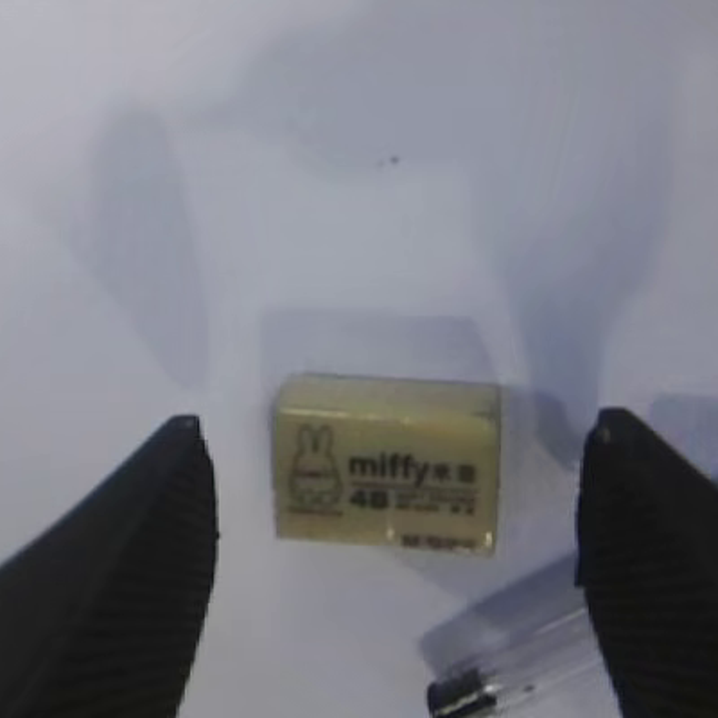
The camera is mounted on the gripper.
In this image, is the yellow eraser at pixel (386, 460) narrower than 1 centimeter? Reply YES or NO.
NO
